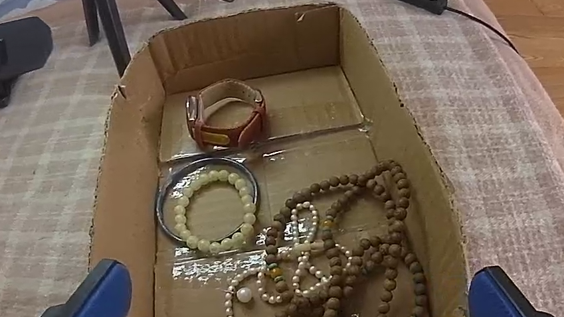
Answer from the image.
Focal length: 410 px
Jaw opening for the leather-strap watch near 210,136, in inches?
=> Probably around 2.2 inches.
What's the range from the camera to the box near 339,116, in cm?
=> Depth: 30.5 centimetres.
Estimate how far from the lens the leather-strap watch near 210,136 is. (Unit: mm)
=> 278 millimetres, roughly.
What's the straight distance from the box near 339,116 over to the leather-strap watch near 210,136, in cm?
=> That's roughly 9.6 centimetres.
